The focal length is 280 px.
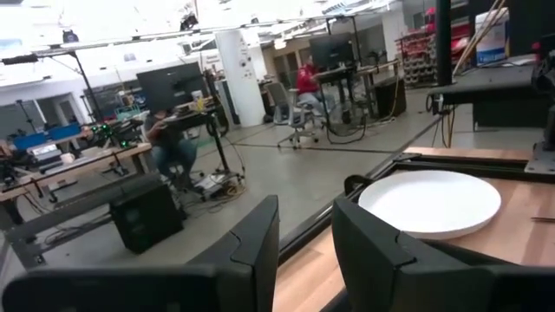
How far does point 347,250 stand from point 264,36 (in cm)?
551.8

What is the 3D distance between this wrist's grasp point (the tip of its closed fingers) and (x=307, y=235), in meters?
0.461

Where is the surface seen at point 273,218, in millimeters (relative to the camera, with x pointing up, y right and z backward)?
(-18, -2, -85)

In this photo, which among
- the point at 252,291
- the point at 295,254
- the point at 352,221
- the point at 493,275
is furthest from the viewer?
the point at 295,254

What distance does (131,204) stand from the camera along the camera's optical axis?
7.280 ft

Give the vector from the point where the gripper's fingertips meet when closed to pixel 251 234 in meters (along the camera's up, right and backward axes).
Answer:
(-0.001, -0.017, 0.037)

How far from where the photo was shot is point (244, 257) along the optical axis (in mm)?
61

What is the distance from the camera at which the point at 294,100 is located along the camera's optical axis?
154.14 inches

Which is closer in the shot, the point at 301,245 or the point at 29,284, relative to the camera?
the point at 29,284

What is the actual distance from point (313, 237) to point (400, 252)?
518mm

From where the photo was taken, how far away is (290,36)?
505.2 cm

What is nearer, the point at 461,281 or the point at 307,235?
the point at 461,281

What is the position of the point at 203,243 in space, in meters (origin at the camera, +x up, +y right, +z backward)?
(-0.650, -0.585, -2.139)

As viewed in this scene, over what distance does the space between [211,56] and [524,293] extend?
5474mm

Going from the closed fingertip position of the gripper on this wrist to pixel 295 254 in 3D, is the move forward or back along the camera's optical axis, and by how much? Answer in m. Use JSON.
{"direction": "forward", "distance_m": 0.428}

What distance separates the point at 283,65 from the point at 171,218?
12.133ft

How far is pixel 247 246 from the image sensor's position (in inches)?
2.62

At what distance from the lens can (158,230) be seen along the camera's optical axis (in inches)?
93.14

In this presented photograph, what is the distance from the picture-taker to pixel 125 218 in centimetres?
220.3

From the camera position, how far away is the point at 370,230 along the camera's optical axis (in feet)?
0.249

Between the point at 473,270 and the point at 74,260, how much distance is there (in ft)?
9.966

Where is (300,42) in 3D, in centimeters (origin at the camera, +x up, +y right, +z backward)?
(209.6, 36.9, -506.4)

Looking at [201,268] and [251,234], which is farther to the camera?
[251,234]

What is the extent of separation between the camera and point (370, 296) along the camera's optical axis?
71 millimetres

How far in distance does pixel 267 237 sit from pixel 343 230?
0.028 m

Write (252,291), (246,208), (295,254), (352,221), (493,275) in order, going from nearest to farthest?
(493,275) → (252,291) → (352,221) → (295,254) → (246,208)
